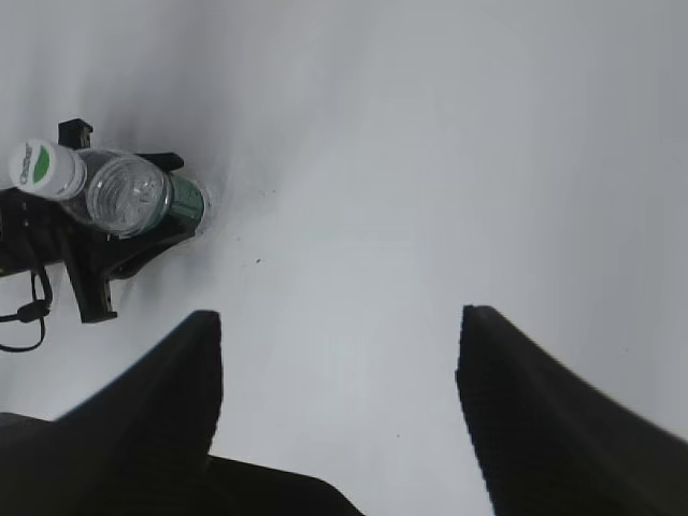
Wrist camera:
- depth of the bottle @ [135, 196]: 36 cm.
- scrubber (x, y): Not in frame.
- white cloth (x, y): No white cloth in view.
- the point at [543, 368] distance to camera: 9 cm.
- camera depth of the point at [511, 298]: 40 cm.
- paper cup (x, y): Not in view.
